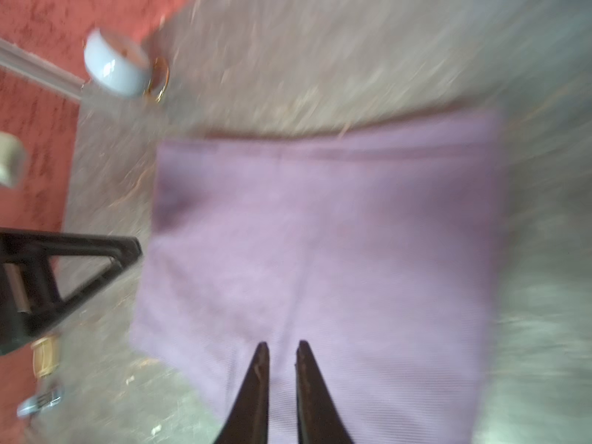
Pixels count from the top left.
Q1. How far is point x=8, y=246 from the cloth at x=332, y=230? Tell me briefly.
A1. 22.1 cm

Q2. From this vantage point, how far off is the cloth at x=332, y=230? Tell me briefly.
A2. 22.3 cm.

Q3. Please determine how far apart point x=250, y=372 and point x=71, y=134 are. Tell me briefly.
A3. About 80.5 cm.

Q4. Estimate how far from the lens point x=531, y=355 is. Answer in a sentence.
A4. It's roughly 16.0 cm from the lens.

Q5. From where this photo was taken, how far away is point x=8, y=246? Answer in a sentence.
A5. Point x=8, y=246 sits about 14.0 cm away.

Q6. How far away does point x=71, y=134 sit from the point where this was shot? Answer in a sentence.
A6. Its depth is about 59.8 cm.

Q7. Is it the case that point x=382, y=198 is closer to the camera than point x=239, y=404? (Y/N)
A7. N.

